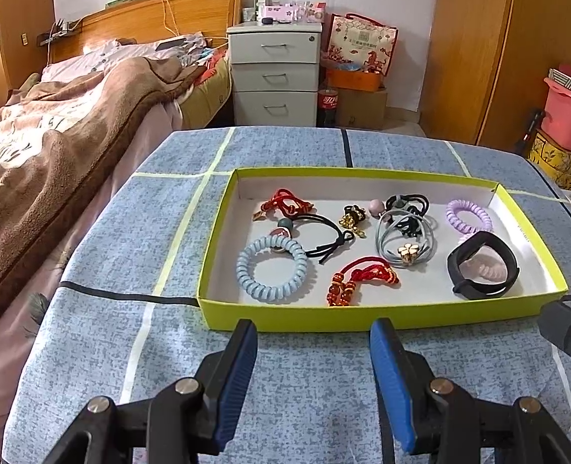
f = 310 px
[request] the spot at (x=381, y=427) or the spot at (x=163, y=452) nearer to camera
Tell me briefly.
[reply] The spot at (x=163, y=452), I think.
[request] Estimate the camera's range to the black wristband located at (x=482, y=265). Answer in cm. Answer in a sentence.
[reply] The camera is 21.6 cm from the black wristband located at (x=482, y=265).
[request] I'd like the distance from the camera to the spot at (x=283, y=270). Answer in cm. Tell me briefly.
[reply] Close to 23.2 cm.
